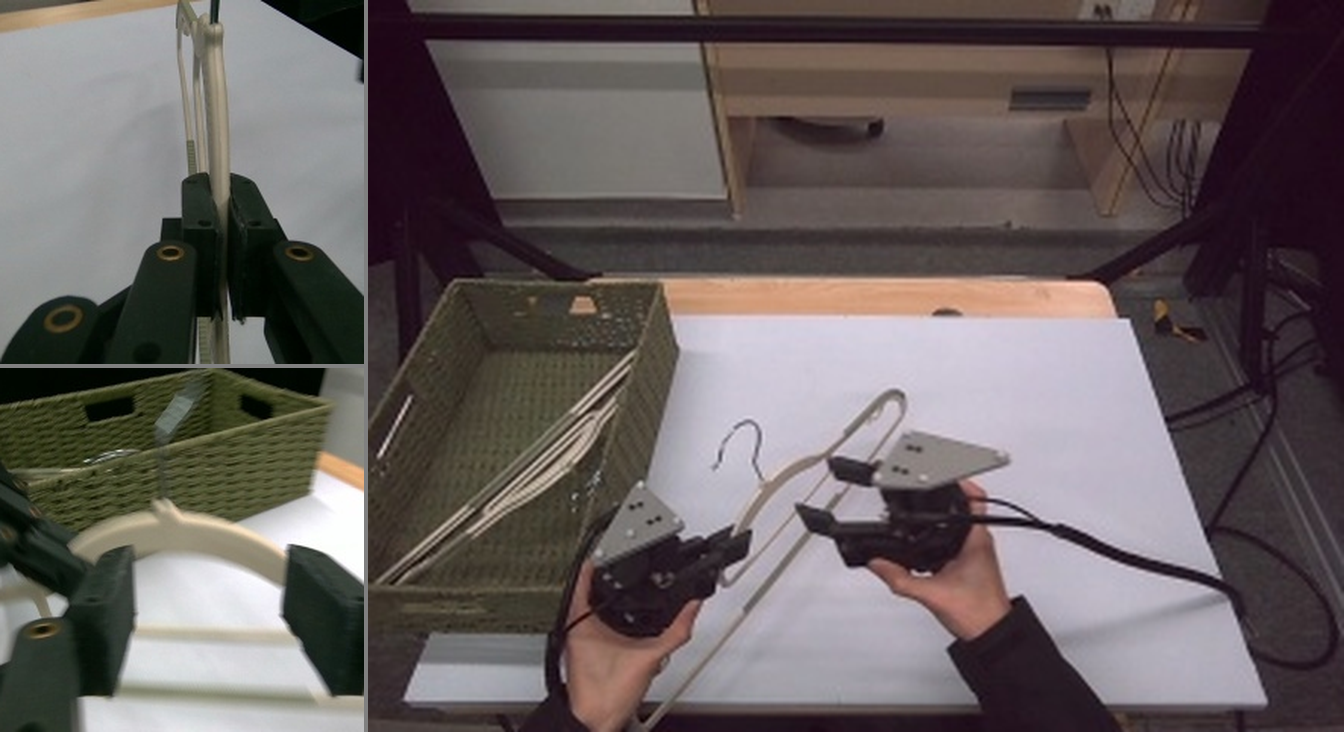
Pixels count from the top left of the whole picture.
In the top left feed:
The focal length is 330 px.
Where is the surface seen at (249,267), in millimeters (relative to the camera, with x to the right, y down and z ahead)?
(16, 21, 80)

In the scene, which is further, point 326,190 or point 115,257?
point 326,190

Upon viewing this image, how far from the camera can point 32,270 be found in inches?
8.46

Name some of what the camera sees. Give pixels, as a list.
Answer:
- hanger [214,97]

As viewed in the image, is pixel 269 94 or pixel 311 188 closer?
pixel 311 188

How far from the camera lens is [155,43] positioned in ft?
1.432

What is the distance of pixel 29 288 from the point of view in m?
0.207

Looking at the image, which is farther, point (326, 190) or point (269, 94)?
point (269, 94)

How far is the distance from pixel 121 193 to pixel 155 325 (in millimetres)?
220

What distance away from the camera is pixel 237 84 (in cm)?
40.2

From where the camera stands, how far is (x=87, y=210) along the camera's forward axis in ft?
0.826

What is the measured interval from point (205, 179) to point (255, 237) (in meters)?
0.036

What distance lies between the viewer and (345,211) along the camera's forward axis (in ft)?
0.951

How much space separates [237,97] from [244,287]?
330mm

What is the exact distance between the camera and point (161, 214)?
25.9 cm

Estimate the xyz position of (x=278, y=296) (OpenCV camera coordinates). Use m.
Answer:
(0.022, 0.026, 0.075)

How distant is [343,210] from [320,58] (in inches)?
11.23

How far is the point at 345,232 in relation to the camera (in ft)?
0.899
